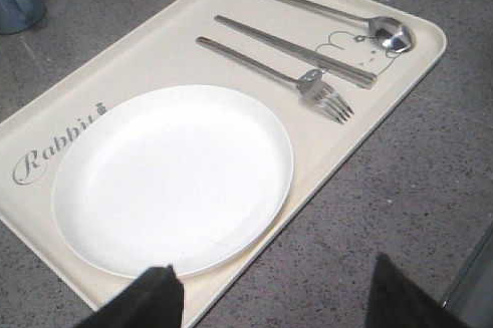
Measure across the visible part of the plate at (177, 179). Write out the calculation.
True size ≈ 18.1 cm
Opposite edges: (54, 181), (290, 181)
Size in pixels = 290 - 54 = 236 px
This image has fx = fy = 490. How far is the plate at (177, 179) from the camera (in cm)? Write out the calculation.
Distance = focal length * true size / size in pixels = 490 * 18.1 / 236 = 37.6 cm
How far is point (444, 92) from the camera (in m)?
0.424
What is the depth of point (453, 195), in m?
0.362
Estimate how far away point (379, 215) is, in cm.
35.9
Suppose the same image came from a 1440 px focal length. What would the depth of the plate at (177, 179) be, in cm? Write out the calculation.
Distance = focal length * true size / size in pixels = 1440 * 18.1 / 236 = 110.4 cm
